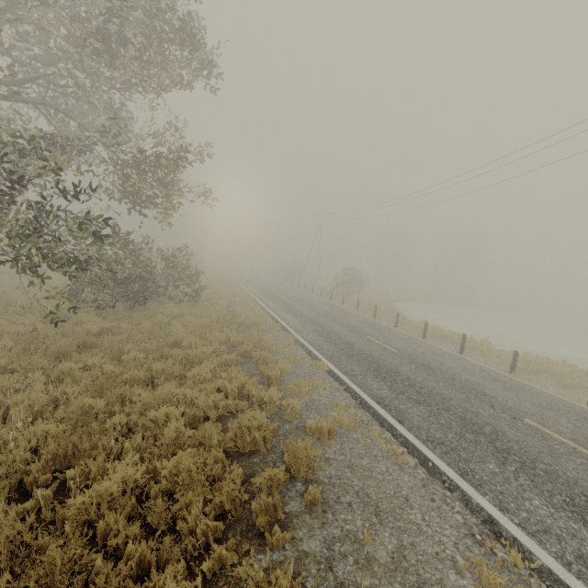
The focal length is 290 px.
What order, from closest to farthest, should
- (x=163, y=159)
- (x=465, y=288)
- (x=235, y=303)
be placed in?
(x=163, y=159) < (x=235, y=303) < (x=465, y=288)

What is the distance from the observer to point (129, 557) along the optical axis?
11.0 feet

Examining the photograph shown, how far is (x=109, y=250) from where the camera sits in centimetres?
1080

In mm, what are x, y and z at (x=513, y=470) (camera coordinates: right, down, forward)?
(4061, 3278, 5449)

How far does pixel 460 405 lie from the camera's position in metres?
7.90

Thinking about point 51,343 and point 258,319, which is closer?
point 51,343

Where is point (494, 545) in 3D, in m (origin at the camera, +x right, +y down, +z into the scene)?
(2.72, 3.41, 3.99)

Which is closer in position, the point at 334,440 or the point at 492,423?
the point at 334,440

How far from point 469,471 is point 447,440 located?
910mm

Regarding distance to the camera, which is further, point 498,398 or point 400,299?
point 400,299

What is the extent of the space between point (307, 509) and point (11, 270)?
26.5 m

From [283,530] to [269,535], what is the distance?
0.63ft

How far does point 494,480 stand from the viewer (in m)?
5.15

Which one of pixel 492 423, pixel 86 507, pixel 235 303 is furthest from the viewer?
pixel 235 303

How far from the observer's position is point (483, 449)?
6020mm

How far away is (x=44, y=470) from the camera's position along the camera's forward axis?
4.50 meters

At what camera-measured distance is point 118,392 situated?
6.34m

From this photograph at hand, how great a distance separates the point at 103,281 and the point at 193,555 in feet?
36.4

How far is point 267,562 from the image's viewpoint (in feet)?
11.3

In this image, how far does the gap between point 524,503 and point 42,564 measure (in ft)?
21.1

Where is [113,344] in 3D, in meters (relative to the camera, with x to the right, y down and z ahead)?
(-5.84, 1.62, 9.52)

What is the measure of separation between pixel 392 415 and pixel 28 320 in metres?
12.8
